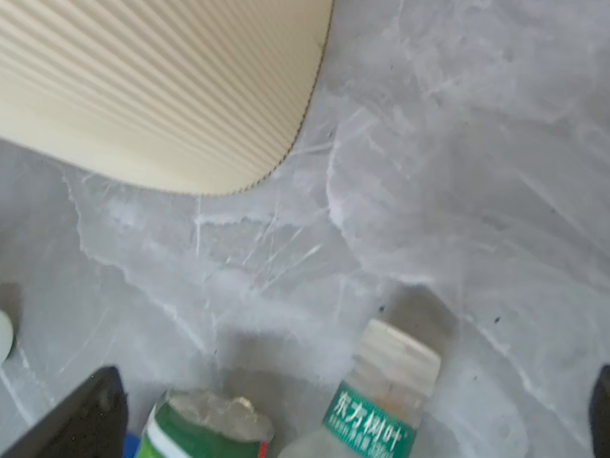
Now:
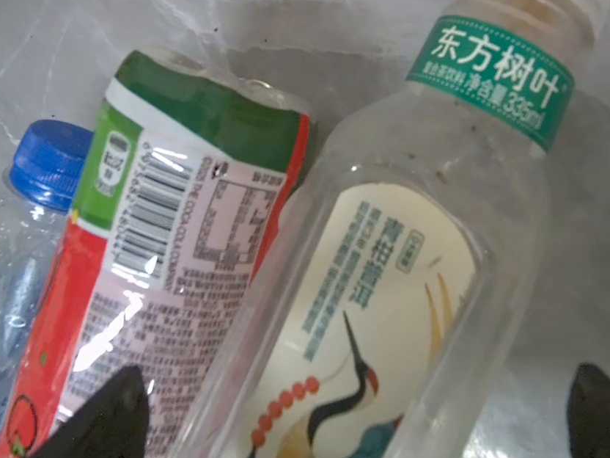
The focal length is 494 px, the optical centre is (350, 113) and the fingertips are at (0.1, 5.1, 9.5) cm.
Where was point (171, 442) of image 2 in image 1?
out of view
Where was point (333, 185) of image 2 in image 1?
out of view
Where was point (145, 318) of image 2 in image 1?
out of view
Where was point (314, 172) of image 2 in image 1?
out of view
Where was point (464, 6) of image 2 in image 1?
[354, 378]
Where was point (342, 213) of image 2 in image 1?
out of view
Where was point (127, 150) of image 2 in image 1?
out of view
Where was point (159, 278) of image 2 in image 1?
out of view
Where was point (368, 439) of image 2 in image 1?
out of view
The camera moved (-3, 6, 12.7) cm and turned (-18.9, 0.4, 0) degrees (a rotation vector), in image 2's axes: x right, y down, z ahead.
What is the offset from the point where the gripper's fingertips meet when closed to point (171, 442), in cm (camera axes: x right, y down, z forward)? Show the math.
Match in image 1: out of view, so can't triangulate
Estimated depth ≈ 12.8 cm
Right of the camera ≈ -4.6 cm
Down from the camera ≈ 8.0 cm
From the fingertips = (right, down, depth) − fingertips = (-4.6, 8.0, 12.8) − (0.1, 5.1, 9.5) = (-4.7, 2.9, 3.3) cm
Between the fingers? no
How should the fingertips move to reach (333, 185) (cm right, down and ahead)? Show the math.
Match in image 1: out of view, so can't triangulate
Estimated depth ≈ 11.2 cm
Right of the camera = (x − centre x) × depth / focal length = (333 − 350) × 11.2 / 494 = -0.4 cm
Down from the camera = (y − centre y) × depth / focal length = (185 − 113) × 11.2 / 494 = 1.6 cm
From the fingertips = (right, down, depth) − fingertips = (-0.4, 1.6, 11.2) − (0.1, 5.1, 9.5) = (-0.5, -3.5, 1.7) cm
Between the fingers? no
